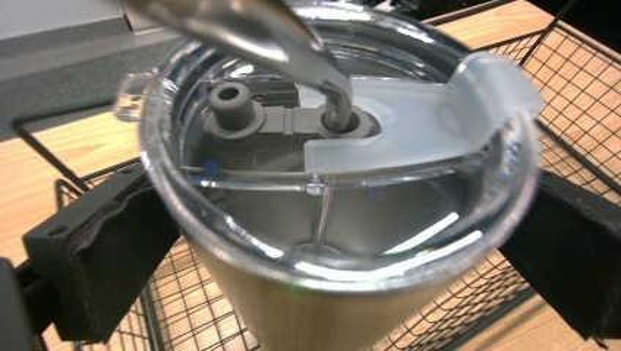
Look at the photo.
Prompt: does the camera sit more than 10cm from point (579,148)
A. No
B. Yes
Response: B.

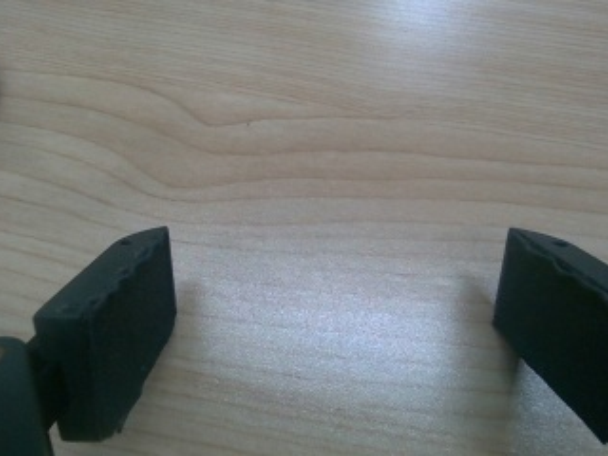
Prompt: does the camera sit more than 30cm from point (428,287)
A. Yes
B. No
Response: B.

